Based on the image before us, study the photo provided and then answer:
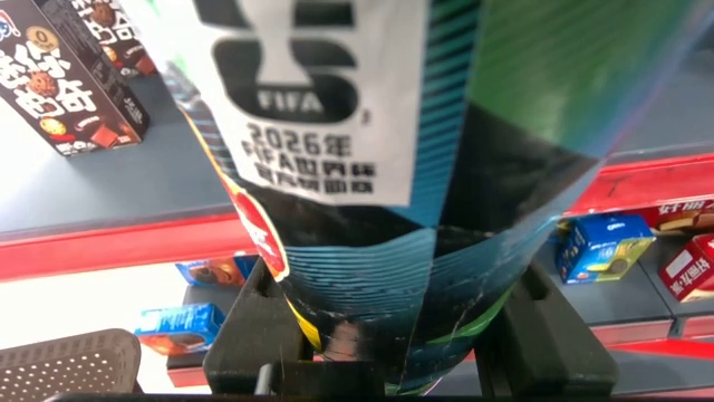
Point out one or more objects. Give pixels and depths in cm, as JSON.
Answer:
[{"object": "brown box", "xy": [67, 89], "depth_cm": 32.5}]

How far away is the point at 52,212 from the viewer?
32.6 centimetres

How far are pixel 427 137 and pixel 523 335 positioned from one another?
0.181ft

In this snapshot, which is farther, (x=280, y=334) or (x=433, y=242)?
(x=280, y=334)

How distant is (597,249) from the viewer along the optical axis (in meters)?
0.557

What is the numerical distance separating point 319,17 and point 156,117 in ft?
1.437

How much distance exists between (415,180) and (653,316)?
2.488ft

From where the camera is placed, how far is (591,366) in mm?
68

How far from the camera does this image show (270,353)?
0.239ft

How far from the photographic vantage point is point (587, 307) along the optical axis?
2.024ft

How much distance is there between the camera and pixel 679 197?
1.006 feet

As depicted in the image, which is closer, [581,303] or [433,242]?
[433,242]

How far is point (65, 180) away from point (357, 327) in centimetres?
40.6

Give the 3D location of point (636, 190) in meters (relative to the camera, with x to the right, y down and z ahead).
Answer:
(0.226, -0.013, 0.301)

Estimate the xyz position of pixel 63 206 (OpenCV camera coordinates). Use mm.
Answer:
(-268, 0, 331)

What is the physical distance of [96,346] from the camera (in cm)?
29.9

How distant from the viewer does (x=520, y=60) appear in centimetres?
3.3

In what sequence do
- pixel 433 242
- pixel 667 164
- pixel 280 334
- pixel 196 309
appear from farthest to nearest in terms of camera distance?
pixel 196 309 > pixel 667 164 > pixel 280 334 > pixel 433 242
